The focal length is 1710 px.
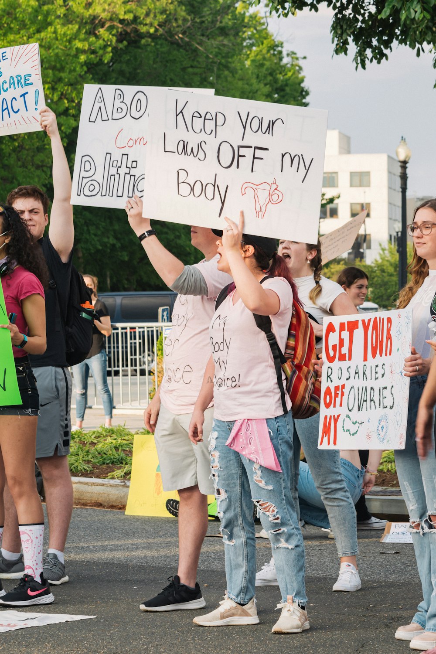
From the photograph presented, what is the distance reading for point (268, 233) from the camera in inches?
296

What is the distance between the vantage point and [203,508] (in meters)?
8.44

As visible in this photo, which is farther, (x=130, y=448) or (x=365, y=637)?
(x=130, y=448)

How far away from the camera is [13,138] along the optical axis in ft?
149

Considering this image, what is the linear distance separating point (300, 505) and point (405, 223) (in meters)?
22.7

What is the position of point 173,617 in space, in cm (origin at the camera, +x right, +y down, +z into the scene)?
(-21, 137, 808)

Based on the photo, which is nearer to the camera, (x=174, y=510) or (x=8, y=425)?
(x=8, y=425)

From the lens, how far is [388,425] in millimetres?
7317

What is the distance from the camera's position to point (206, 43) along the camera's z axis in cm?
5726

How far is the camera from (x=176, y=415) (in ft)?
27.4

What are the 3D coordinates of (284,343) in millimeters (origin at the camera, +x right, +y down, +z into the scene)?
(294, 72, 7499)

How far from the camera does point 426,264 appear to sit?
297 inches

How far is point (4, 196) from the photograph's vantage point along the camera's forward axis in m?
50.3

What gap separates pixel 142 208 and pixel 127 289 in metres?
59.5

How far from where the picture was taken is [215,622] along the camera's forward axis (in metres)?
7.69

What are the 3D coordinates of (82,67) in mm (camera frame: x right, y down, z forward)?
(-3983, -7601, 50065)

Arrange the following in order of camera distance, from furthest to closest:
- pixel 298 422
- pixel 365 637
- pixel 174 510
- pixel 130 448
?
pixel 130 448
pixel 174 510
pixel 298 422
pixel 365 637

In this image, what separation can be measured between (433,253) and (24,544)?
2.67 m

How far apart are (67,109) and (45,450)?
4526 cm

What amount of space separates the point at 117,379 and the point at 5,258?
65.4ft

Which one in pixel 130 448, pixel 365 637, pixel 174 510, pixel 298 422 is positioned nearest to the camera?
pixel 365 637

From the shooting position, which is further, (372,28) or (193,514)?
(372,28)

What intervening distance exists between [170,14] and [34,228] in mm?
45732
